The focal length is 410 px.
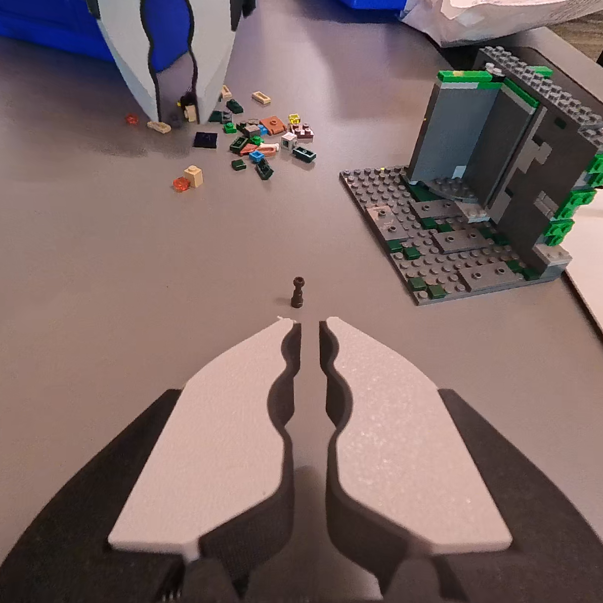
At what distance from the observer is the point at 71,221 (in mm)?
250

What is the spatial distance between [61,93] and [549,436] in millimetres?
416

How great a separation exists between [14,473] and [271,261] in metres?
0.156

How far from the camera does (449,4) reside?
38.8 cm

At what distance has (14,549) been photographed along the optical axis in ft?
0.195

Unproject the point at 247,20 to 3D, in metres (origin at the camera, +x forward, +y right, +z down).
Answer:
(0.502, -0.060, -0.307)

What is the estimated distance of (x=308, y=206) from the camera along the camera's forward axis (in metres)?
0.279

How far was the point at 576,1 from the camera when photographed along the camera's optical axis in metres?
0.392

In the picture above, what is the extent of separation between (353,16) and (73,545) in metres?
0.621

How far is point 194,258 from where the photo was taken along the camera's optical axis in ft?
0.779

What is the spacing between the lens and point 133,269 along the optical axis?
0.749ft

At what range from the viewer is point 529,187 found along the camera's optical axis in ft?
0.798

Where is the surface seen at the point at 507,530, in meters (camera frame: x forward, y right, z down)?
(0.060, 0.033, 0.037)

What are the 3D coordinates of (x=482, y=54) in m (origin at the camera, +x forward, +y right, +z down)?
(0.268, 0.112, -0.147)

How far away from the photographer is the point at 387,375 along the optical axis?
3.85 inches
